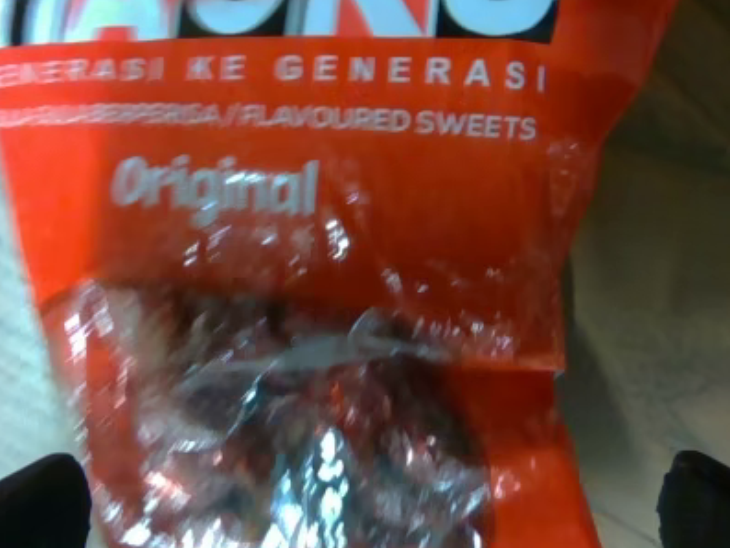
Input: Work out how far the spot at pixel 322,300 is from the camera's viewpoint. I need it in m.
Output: approx. 0.089m
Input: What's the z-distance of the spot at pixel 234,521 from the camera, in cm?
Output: approx. 10.4cm
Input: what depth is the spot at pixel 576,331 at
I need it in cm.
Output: approx. 12.6cm
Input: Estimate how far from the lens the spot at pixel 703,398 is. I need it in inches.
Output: approx. 5.2in
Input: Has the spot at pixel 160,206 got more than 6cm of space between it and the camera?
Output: yes
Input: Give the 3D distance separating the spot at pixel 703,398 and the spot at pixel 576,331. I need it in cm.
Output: approx. 3.4cm
